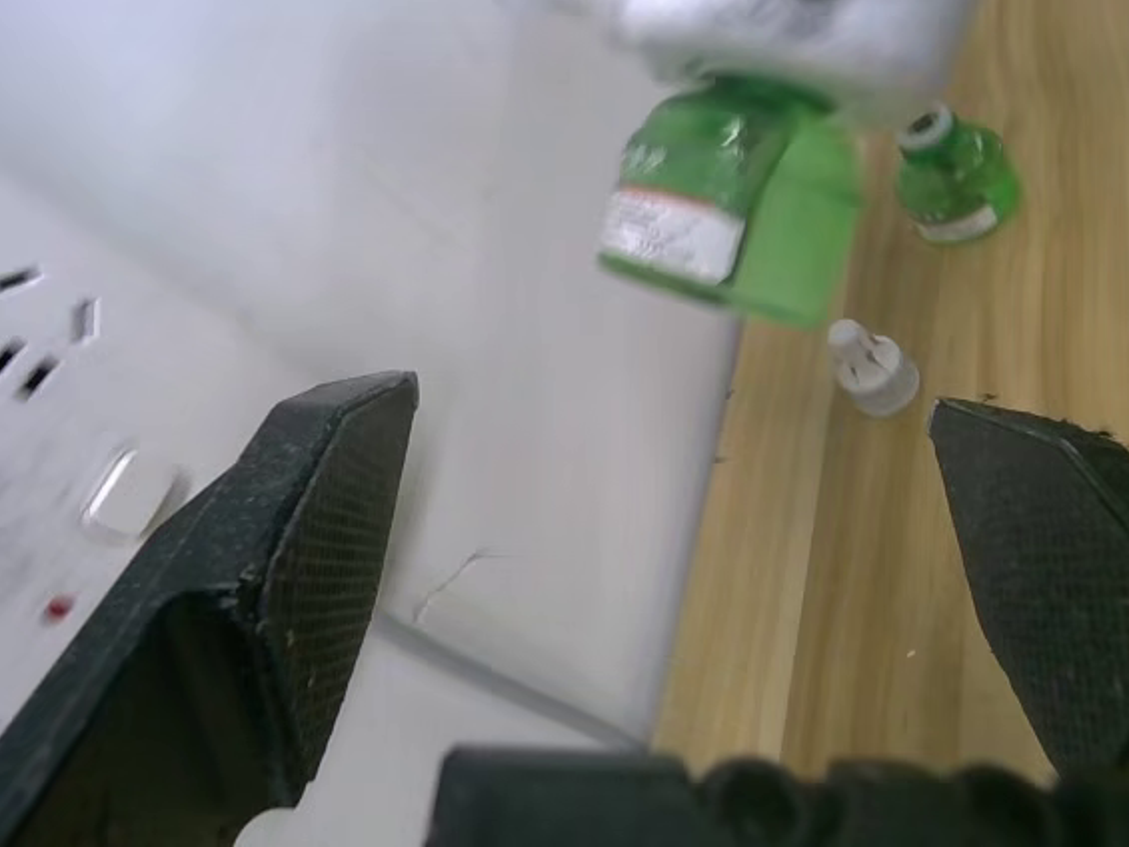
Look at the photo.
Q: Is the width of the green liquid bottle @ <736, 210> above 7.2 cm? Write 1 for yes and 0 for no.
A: 0
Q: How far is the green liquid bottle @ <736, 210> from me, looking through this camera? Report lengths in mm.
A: 139 mm or so.
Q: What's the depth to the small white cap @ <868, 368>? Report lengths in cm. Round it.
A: It's about 32 cm away.
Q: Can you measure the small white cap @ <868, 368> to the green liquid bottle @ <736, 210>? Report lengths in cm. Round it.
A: I'd say 20 cm.
